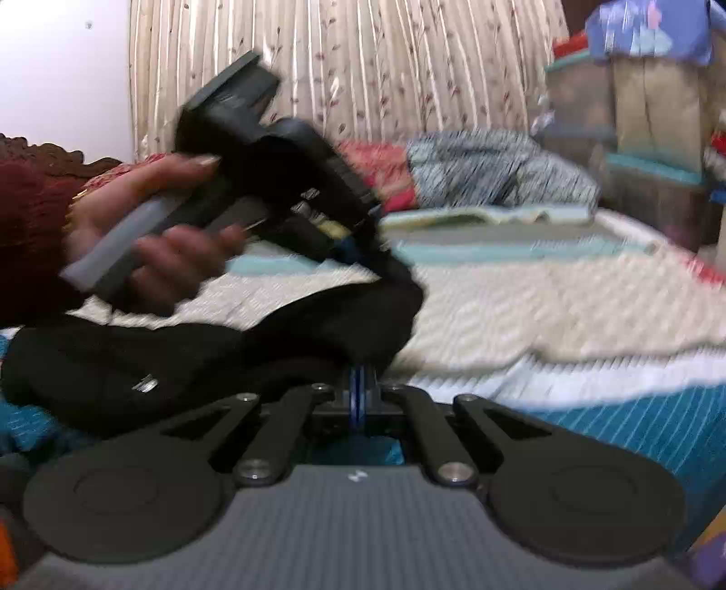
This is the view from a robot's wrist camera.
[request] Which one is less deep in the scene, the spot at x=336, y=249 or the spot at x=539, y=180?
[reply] spot at x=336, y=249
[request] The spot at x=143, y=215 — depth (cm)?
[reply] 15.1
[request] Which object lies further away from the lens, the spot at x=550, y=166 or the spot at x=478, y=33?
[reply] spot at x=478, y=33
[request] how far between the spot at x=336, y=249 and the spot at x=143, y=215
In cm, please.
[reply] 13.3
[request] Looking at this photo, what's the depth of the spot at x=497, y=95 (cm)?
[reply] 122.7
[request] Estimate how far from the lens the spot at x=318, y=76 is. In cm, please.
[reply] 126.4
